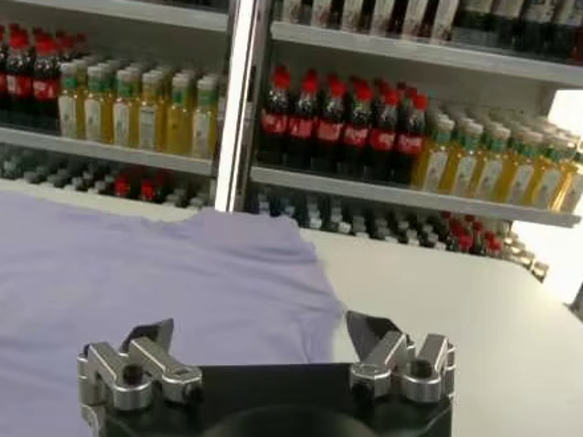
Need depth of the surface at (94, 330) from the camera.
The camera sees the surface at (94, 330) at a depth of 37.6 cm.
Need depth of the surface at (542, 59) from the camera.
The camera sees the surface at (542, 59) at a depth of 113.4 cm.
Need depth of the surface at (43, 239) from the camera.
The camera sees the surface at (43, 239) at a depth of 49.8 cm.
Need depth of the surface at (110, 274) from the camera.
The camera sees the surface at (110, 274) at a depth of 46.0 cm.
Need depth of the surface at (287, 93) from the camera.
The camera sees the surface at (287, 93) at a depth of 114.0 cm.
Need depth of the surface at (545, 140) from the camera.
The camera sees the surface at (545, 140) at a depth of 118.6 cm.
